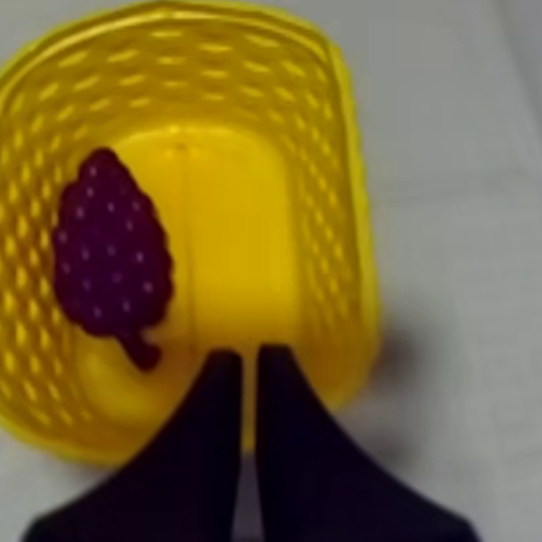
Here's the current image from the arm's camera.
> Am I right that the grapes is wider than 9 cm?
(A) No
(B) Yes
A
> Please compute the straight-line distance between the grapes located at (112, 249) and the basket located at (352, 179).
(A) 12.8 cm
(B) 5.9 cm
A
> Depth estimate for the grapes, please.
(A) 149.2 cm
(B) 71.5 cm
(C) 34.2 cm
C
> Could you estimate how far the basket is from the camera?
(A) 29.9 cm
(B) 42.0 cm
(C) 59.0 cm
A
